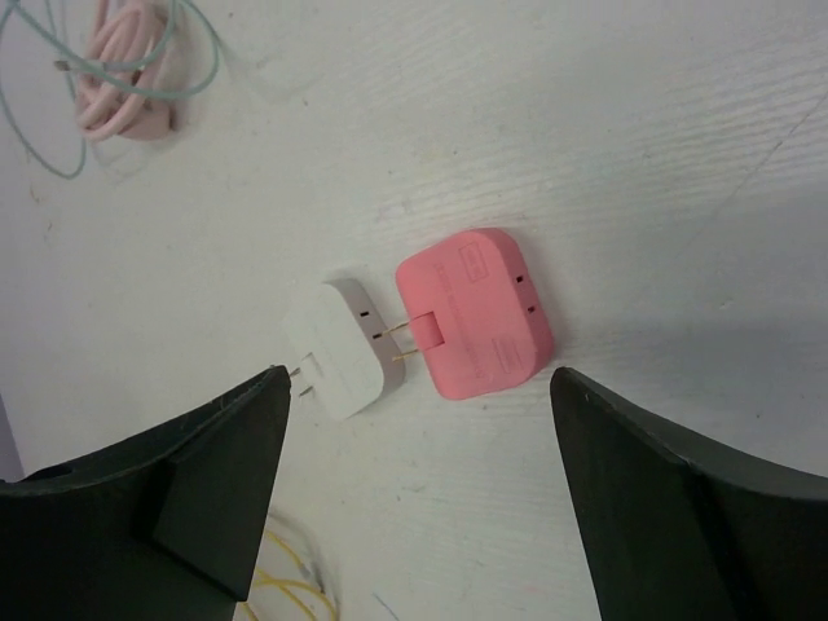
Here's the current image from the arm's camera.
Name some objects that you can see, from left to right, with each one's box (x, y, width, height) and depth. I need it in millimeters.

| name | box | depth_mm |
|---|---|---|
| pink cable | [76, 0, 96, 141] | 291 |
| yellow cable | [256, 568, 82, 53] | 363 |
| white power adapter | [282, 279, 123, 141] | 251 |
| pink power adapter | [396, 228, 158, 172] | 202 |

